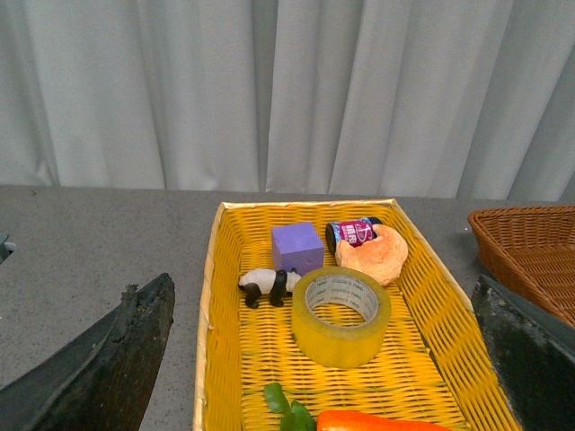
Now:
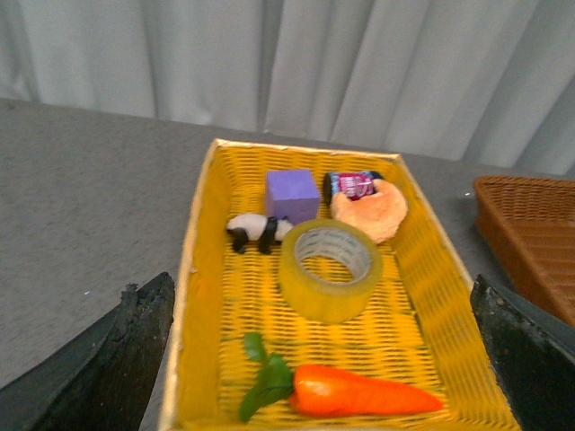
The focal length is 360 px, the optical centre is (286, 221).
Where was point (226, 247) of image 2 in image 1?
[240, 303]
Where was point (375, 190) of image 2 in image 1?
[375, 235]
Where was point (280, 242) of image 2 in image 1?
[291, 293]
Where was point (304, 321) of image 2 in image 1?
[321, 368]
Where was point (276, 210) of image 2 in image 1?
[284, 263]
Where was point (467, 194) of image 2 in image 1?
[465, 229]
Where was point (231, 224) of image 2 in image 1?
[243, 281]
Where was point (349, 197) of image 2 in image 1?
[352, 244]
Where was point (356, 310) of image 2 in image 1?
[371, 352]
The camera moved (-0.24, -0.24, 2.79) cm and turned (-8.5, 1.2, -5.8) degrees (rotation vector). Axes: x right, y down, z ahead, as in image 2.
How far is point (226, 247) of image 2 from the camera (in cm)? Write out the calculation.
Same point in image 1: (240, 303)
Lens distortion: small
Corrected for the turn = (240, 303) rotated by (8.5, -1.2, 5.8) degrees = (228, 243)
Parallax in y = 243 - 247 = -4 px, too small to triangulate
Depth by eye: about 43.6 cm
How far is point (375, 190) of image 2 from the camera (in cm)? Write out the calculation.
Same point in image 1: (375, 235)
Lens distortion: small
Corrected for the turn = (375, 235) rotated by (8.5, -1.2, 5.8) degrees = (368, 190)
Parallax in x = 368 - 375 = -7 px, too small to triangulate
Depth by eye: about 48.8 cm
